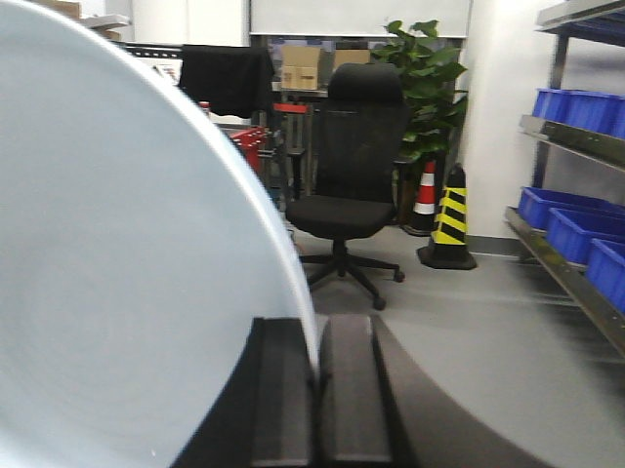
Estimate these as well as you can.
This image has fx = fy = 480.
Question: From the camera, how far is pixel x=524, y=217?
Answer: 8.3 feet

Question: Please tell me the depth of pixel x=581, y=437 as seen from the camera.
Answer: 5.0 feet

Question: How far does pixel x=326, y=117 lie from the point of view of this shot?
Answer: 8.1 feet

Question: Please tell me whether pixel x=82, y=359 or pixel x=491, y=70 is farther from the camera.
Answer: pixel x=491, y=70

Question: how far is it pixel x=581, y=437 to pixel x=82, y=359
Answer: 5.9 feet

